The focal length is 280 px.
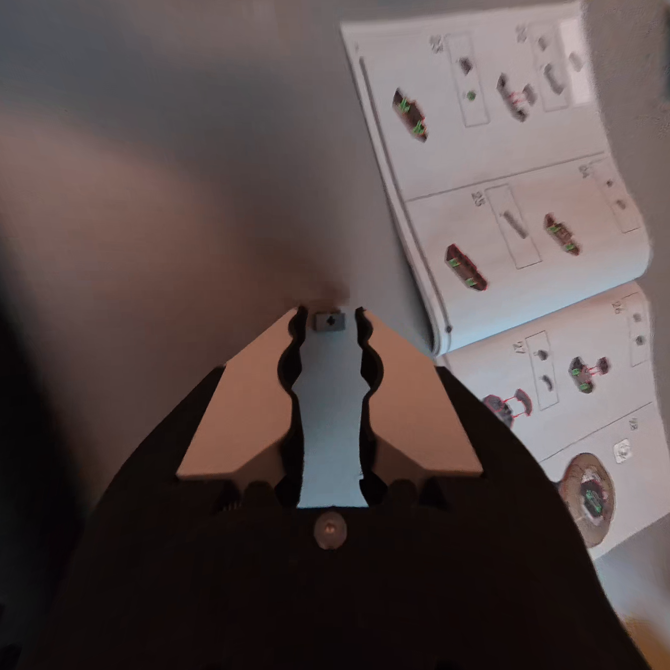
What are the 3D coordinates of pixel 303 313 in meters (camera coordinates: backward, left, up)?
(-0.134, 0.015, 0.010)

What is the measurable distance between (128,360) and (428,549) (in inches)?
5.84

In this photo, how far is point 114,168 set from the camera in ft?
0.43

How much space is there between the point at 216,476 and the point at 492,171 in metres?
0.22

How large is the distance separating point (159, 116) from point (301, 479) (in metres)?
0.20

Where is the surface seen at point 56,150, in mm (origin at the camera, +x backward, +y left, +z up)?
(-126, 125, 83)

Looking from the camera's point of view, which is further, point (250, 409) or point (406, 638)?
point (250, 409)

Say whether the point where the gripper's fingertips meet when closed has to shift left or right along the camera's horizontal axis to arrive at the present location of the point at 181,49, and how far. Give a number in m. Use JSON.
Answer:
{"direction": "left", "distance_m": 0.073}

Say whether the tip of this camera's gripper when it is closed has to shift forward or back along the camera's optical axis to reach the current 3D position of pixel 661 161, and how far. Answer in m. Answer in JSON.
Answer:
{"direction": "forward", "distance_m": 0.061}

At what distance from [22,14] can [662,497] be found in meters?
0.50

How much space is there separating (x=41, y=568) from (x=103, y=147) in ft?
0.60

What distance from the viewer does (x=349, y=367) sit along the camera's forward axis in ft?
0.54

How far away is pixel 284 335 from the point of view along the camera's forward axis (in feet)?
0.36

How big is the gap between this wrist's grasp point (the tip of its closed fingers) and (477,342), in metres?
0.10

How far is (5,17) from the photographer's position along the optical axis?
4.74 inches

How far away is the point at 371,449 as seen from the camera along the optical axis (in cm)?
7.2

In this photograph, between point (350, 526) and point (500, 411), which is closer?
point (350, 526)

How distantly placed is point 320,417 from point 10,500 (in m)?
0.13

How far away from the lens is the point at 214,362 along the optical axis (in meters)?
0.15

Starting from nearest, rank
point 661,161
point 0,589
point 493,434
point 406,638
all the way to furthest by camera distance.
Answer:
point 406,638
point 493,434
point 0,589
point 661,161

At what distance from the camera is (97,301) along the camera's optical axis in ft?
0.43

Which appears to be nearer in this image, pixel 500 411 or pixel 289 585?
pixel 289 585

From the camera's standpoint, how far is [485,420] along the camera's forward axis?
0.08 metres

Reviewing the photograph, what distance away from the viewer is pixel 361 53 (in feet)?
0.52

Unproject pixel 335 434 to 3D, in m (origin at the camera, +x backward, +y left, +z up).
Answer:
(-0.163, -0.001, -0.058)

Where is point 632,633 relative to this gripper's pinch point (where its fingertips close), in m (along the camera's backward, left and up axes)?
(-0.074, -0.243, -0.255)

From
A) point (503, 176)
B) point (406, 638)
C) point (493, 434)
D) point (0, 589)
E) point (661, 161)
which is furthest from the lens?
point (661, 161)
